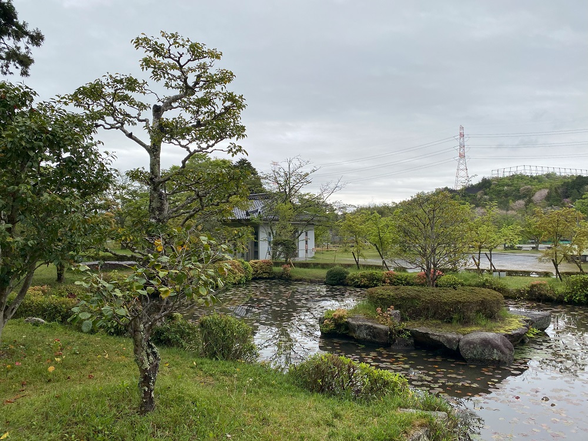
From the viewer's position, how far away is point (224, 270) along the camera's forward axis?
3.02 meters

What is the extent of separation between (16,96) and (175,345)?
14.9ft

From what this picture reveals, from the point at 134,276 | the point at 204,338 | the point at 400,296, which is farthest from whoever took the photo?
the point at 400,296

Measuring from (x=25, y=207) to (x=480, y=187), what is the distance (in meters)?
57.0

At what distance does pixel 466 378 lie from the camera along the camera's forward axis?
643cm

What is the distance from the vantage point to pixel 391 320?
880cm

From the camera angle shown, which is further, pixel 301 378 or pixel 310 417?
pixel 301 378

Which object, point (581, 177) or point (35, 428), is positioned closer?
point (35, 428)

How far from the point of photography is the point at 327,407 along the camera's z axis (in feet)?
13.6

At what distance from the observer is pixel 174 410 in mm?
3525

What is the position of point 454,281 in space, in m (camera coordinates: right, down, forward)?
(6.18, 2.35, 14.13)

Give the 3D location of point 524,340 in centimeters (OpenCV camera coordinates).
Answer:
(537, 280, 852)

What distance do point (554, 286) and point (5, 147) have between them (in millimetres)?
16407

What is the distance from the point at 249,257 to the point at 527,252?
2731cm

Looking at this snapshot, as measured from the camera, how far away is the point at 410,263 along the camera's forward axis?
12516mm

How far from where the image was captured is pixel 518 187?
160 feet

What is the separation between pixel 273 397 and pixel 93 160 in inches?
144

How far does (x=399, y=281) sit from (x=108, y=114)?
44.2 ft

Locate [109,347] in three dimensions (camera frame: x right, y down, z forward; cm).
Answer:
(-309, 213, 614)

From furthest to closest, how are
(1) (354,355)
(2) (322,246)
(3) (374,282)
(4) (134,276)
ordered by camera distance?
(2) (322,246) → (3) (374,282) → (1) (354,355) → (4) (134,276)

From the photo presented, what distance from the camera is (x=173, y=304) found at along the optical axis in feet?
11.1

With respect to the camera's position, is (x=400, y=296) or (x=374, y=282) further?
(x=374, y=282)

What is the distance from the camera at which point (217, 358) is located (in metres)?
6.00
